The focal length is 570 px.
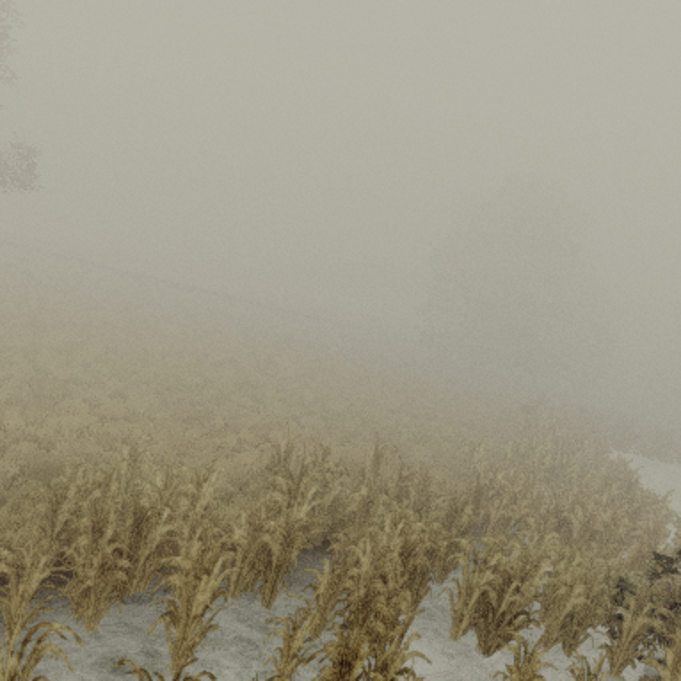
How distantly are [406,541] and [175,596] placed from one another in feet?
11.5

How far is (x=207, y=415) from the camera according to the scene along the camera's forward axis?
52.1 ft

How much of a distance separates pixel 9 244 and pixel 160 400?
1338 inches

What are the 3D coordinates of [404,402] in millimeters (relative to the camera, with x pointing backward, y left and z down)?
(-28100, -3310, 3224)

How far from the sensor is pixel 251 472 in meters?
12.6

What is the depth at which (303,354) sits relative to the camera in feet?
112

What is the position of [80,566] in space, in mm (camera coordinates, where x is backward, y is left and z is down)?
(-7052, 3127, 2794)

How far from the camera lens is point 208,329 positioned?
33.3 metres

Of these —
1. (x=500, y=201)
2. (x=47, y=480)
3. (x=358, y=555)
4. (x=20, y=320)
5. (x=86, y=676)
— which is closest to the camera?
(x=86, y=676)

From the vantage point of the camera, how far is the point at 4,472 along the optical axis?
1046 cm

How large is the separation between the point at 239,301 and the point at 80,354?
113 feet

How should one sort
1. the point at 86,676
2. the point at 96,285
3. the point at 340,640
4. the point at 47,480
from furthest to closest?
the point at 96,285 → the point at 47,480 → the point at 86,676 → the point at 340,640

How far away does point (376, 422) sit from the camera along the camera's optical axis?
2085 cm

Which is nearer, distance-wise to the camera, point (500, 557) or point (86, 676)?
point (86, 676)

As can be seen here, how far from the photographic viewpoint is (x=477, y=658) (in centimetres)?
851

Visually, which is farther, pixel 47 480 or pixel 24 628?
pixel 47 480

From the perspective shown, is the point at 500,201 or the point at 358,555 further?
the point at 500,201

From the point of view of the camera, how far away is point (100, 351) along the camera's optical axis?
2169cm

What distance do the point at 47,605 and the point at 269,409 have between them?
11.8 metres
